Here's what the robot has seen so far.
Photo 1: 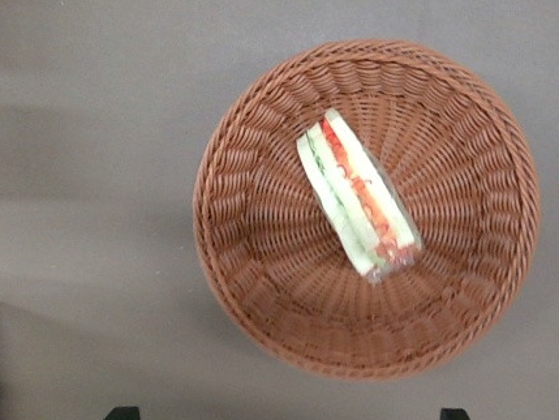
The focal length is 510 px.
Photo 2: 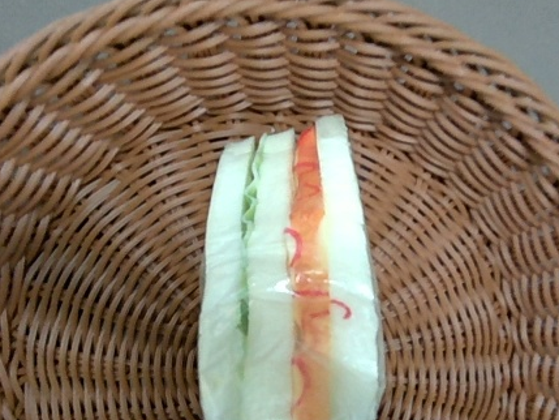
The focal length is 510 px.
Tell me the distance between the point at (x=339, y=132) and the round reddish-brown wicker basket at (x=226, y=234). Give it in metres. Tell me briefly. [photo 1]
~0.136m

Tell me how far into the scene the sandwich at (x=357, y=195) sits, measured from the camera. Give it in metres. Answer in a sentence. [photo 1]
It's roughly 0.379m from the lens.

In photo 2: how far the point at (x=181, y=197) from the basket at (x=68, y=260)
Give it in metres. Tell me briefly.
Straight line: 0.055m.

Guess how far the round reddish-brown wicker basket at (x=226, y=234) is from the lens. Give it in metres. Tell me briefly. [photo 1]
Around 0.461m.

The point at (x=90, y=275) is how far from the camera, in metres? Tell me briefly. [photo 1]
Roughly 0.519m.

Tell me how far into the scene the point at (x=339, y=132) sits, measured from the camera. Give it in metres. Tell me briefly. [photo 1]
Roughly 0.416m from the viewpoint.

